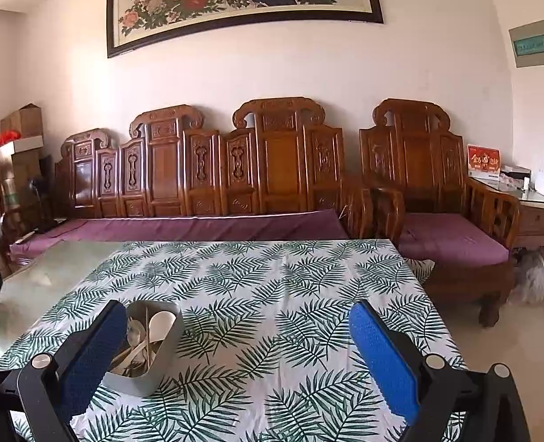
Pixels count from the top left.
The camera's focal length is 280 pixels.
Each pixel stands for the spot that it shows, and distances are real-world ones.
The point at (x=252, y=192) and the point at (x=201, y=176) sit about thirty-one centimetres from each other.
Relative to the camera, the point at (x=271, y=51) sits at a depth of one hundred thirty-seven centimetres.
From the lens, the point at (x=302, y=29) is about one hundred thirty-one centimetres away.
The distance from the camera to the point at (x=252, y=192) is one hundred fifty-two centimetres.
